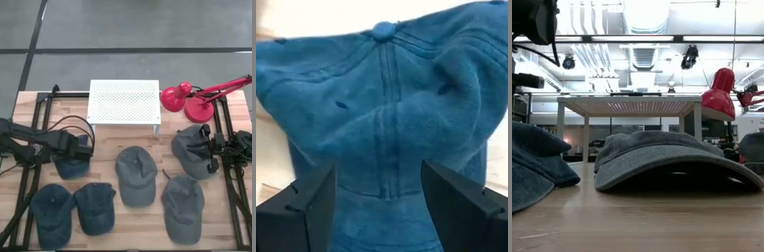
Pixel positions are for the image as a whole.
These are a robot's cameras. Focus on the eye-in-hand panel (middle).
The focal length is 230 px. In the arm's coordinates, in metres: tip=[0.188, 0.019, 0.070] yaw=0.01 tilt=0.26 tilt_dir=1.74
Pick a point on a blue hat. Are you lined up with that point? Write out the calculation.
Blue hat: at (401, 119)
Spot straight below the gripper: (380, 156)
Gap right in the image ≈ 0.012 m
Gap up in the image ≈ 0.022 m
Image right, in the arm's axes = (cos(yaw), sin(yaw)) = (cos(0.01), sin(0.01)) = (1.000, 0.010)
Image up, in the arm's axes = (-sin(yaw), cos(yaw)) = (-0.010, 1.000)
Move = gap right · image right + gap up · image up = 0.012 · (1.000, 0.010) + 0.022 · (-0.010, 1.000) = (0.012, 0.022) m
Target = tip + move = (0.188, 0.019) + (0.012, 0.022) = (0.200, 0.041) m
Distance to move = √(0.012² + 0.022²) = 0.025 m
Lined up (within 0.02 m)? 0.025 ≥ 0.02, so no
